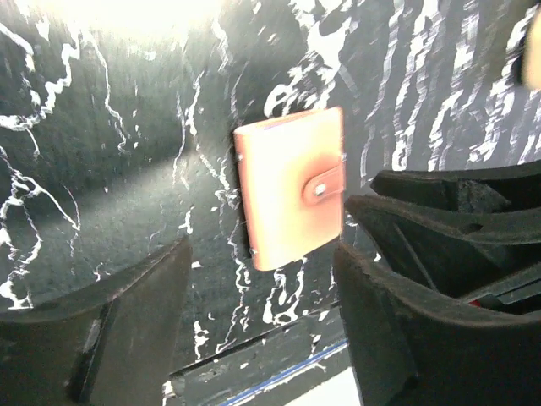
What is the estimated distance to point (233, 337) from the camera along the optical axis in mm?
283

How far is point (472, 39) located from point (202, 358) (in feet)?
1.198

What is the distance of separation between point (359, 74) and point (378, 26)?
0.034 m

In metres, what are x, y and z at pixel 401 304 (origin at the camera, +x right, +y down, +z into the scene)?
(0.033, 0.024, 0.081)

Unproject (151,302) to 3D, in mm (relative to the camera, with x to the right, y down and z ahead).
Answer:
(-36, 31, 106)

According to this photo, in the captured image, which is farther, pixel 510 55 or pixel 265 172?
pixel 510 55

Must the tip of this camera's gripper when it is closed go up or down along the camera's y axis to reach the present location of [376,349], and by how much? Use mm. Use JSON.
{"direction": "down", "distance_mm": 24}

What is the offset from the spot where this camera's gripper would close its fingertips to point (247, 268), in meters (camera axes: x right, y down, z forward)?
(-0.012, 0.030, 0.110)

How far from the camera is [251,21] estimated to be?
185 mm

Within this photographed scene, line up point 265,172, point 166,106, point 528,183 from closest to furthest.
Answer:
1. point 528,183
2. point 166,106
3. point 265,172

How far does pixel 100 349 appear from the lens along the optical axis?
0.074 metres

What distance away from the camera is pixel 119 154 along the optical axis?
0.176 meters

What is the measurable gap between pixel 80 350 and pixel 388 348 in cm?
7.5

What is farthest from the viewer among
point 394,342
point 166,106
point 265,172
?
point 265,172

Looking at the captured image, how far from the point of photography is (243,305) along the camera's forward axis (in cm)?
27.4

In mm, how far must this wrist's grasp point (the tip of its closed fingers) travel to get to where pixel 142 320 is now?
63

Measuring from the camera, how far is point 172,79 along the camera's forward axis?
0.577 feet

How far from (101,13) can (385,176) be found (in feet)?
0.574

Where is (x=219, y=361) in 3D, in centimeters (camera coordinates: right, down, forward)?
(-4.0, 13.7, 28.9)

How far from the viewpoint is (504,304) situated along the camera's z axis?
14.4cm

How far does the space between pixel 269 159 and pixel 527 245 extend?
0.136m

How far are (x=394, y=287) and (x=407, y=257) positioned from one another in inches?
4.07

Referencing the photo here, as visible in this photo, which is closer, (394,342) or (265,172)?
(394,342)

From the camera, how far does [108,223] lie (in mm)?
188

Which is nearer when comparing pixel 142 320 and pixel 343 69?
pixel 142 320

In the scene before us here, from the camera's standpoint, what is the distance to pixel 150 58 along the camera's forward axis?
16.6 cm

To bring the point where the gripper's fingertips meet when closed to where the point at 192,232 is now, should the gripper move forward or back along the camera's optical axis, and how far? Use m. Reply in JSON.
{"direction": "forward", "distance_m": 0.070}
